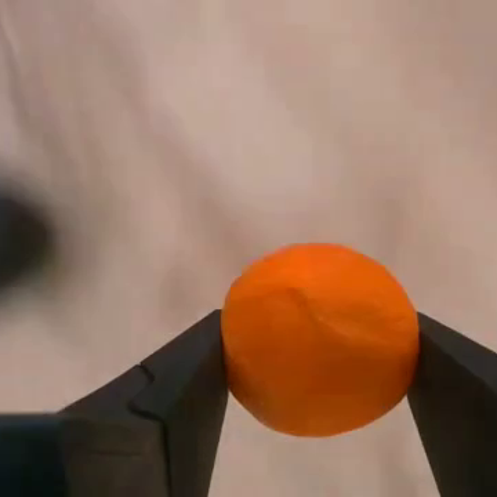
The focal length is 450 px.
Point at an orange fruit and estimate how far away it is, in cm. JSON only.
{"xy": [318, 312], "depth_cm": 8.4}
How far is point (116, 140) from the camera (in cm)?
19.2
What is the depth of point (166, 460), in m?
0.062
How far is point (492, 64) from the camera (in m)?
0.179
